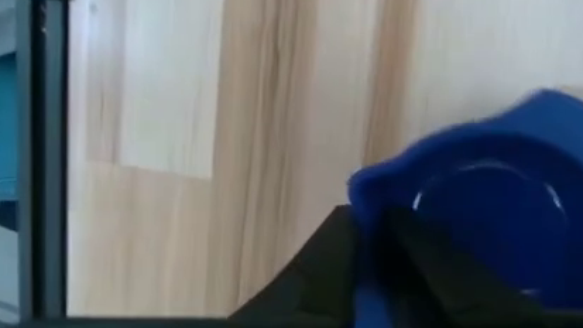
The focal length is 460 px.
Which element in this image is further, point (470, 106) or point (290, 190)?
point (290, 190)

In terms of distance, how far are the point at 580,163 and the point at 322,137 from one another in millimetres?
61

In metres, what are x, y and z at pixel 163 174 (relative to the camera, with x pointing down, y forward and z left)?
(0.003, 0.143, 0.039)

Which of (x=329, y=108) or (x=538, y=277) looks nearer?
(x=538, y=277)

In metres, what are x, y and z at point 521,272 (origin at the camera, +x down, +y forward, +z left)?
(0.023, 0.097, -0.050)

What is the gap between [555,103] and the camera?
96 mm

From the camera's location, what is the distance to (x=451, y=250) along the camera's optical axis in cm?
8.0

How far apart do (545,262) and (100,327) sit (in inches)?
3.57

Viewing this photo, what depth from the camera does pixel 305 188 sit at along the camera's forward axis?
0.126m

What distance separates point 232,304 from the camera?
0.140 m

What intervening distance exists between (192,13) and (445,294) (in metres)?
0.104

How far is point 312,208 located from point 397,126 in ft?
0.106

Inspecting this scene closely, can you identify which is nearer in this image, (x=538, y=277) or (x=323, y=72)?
(x=538, y=277)

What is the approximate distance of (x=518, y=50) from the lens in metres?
0.101

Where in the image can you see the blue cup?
(528, 224)

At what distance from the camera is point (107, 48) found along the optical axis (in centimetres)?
14.4

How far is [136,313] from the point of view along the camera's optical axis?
6.10 inches

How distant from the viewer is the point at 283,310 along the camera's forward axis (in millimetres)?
61
